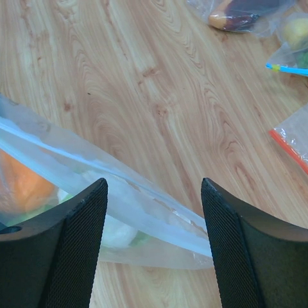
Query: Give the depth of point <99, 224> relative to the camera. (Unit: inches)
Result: 5.2 in
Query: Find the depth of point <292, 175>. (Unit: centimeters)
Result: 41.2 cm
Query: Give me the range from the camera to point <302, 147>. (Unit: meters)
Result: 0.392 m
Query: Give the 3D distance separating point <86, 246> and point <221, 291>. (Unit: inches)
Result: 2.5 in
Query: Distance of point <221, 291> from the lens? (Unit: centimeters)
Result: 11.1 cm
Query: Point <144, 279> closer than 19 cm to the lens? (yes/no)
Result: no
